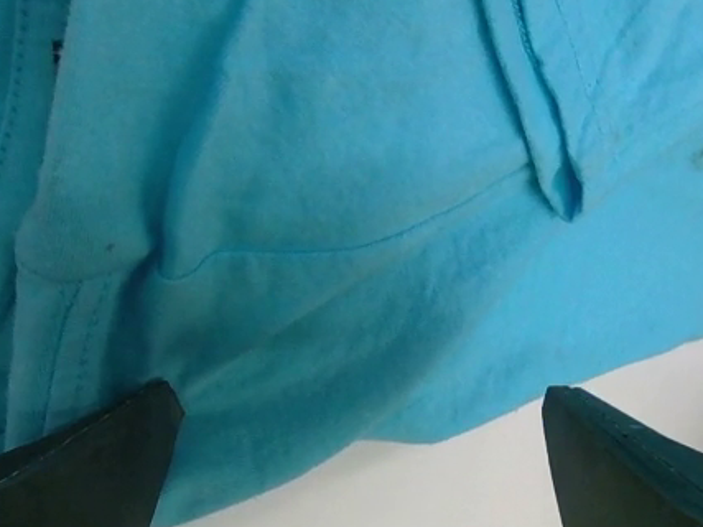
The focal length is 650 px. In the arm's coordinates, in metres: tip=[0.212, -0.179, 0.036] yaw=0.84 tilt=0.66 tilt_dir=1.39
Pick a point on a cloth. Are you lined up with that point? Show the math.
Cloth: pixel (381, 178)
Going straight down, the gripper lands at: (313, 356)
Gap right in the picture ≈ 0.017 m
Gap up in the picture ≈ 0.045 m
Picture right, in the arm's axes = (cos(yaw), sin(yaw)) = (cos(0.84), sin(0.84)) = (0.667, 0.745)
Picture up, in the arm's axes = (-sin(yaw), cos(yaw)) = (-0.745, 0.667)
Move = gap right * picture right + gap up * picture up = 0.017 * (0.667, 0.745) + 0.045 * (-0.745, 0.667) = (-0.022, 0.043) m
New position = tip + move = (0.212, -0.179) + (-0.022, 0.043) = (0.190, -0.136) m
Distance to move = sqrt((-0.022)^2 + 0.043^2) = 0.048 m
Lined up (within 0.02 m)? 0.048 >= 0.02, so no
